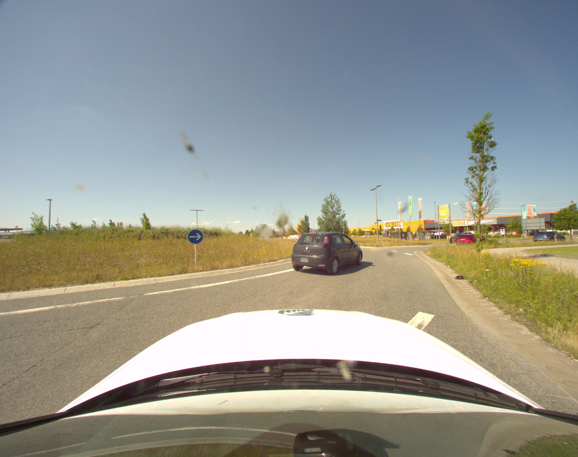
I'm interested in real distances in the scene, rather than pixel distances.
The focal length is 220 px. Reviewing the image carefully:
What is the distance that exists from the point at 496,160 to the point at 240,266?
11.6 metres

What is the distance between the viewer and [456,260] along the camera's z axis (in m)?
8.74

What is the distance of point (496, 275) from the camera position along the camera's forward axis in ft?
19.8

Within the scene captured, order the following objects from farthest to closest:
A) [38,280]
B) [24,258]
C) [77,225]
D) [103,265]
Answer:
[77,225] → [24,258] → [103,265] → [38,280]

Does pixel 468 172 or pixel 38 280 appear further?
pixel 468 172

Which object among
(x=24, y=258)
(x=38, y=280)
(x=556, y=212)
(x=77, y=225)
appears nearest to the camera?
(x=38, y=280)

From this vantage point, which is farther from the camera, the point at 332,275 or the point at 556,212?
the point at 556,212

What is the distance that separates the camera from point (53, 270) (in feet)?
25.7

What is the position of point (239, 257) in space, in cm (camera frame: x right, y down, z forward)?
(-239, 135, 972)

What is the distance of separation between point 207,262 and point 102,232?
8.21 meters

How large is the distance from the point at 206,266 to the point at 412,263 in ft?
29.4

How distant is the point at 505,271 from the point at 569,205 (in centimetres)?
3562

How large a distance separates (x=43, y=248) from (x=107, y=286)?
5.89m

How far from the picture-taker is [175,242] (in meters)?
11.6

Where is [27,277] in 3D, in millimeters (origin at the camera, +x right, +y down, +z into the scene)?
(-8439, 1574, 6865)

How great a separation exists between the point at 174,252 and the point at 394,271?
9.44 m

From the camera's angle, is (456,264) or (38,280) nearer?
(38,280)

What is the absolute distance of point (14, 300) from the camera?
5.12m

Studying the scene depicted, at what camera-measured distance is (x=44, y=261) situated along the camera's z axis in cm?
850

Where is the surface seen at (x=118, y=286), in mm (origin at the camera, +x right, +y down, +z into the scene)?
(-4913, 1645, 6073)

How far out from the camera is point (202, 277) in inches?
274

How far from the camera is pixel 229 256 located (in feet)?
36.2

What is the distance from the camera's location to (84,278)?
6.66m
